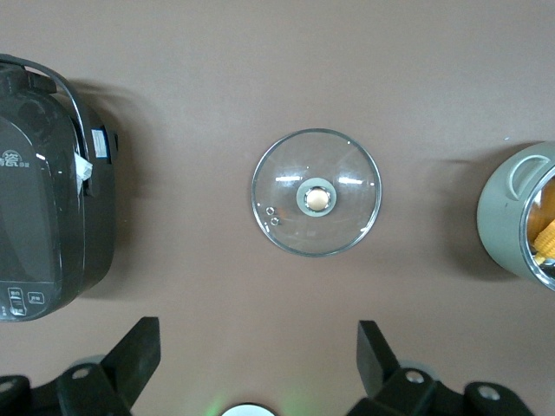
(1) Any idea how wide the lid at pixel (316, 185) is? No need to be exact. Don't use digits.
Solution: Two hundred forty-one millimetres
